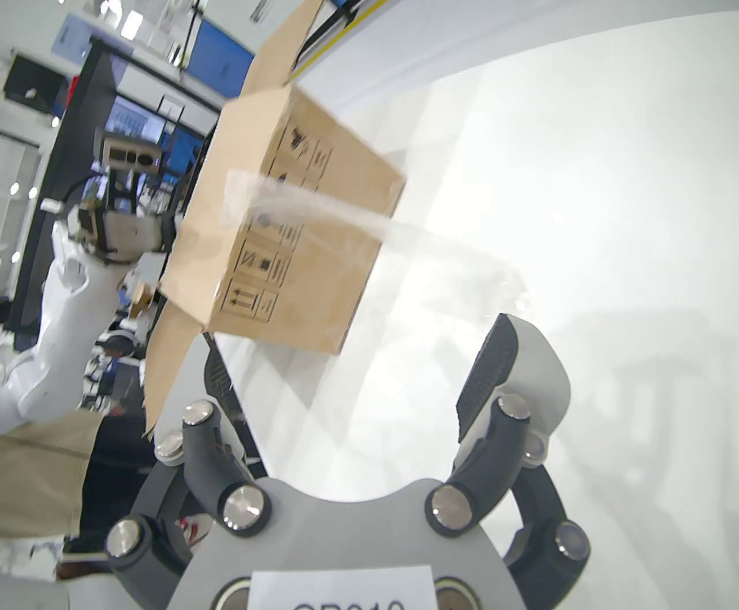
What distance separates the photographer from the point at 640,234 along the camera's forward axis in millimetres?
161

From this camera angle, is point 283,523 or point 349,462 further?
point 349,462

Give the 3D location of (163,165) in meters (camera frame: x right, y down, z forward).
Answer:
(-0.255, -0.178, 0.344)

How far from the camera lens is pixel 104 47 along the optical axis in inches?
23.30

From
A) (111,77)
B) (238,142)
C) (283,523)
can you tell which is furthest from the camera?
(111,77)

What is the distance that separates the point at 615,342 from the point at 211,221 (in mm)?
350

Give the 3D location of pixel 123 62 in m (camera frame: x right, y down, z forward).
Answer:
(-0.593, -0.607, 0.619)

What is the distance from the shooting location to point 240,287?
261 mm

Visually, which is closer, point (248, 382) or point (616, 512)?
point (616, 512)

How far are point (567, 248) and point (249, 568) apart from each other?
0.771 ft

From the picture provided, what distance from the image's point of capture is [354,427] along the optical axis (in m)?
0.30

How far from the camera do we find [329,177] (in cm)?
27.2

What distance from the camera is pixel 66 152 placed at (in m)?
0.64

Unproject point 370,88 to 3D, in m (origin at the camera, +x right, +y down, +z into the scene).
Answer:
(0.057, -1.350, 1.677)

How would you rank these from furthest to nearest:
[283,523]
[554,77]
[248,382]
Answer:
1. [248,382]
2. [554,77]
3. [283,523]

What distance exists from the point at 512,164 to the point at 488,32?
1388 millimetres

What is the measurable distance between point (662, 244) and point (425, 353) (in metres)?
0.18

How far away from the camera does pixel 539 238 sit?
0.21m

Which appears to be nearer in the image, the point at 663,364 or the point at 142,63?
the point at 663,364

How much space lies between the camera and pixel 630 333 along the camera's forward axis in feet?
0.51

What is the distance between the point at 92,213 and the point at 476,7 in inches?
70.04

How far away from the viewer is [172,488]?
74mm

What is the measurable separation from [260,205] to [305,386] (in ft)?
0.80
